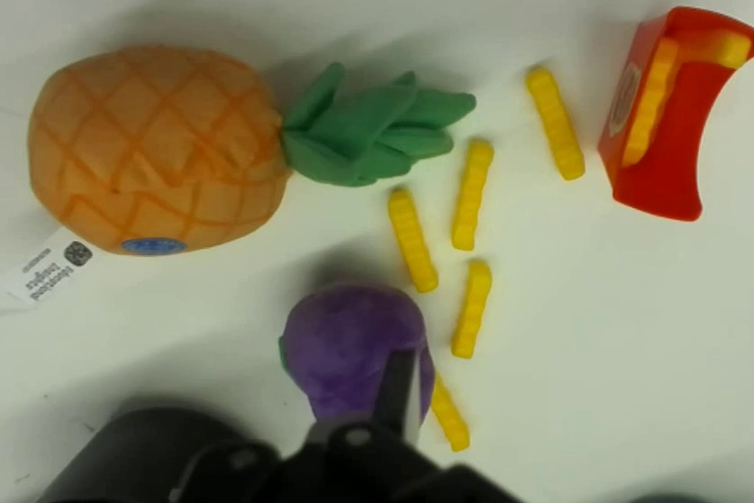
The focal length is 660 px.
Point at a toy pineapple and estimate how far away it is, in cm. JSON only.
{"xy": [159, 148], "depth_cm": 23.9}
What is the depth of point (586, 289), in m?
0.351
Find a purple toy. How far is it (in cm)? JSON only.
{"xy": [353, 333], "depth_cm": 29.8}
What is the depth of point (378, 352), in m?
0.301
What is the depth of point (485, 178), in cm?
31.5
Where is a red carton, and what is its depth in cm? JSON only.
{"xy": [677, 174], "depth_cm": 26.9}
